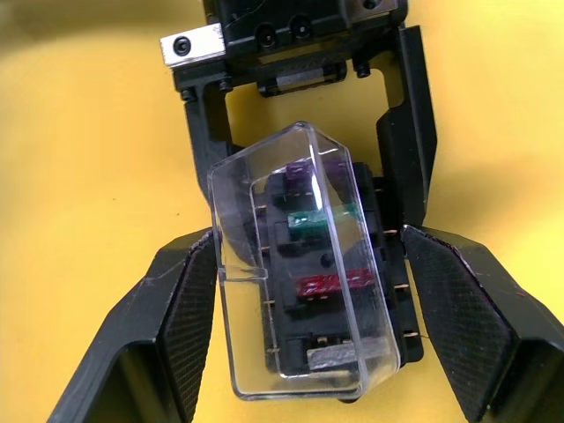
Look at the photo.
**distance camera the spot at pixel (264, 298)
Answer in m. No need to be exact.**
0.10

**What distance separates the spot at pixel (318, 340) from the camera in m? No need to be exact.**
0.09

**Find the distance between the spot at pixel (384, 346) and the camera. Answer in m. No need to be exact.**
0.09

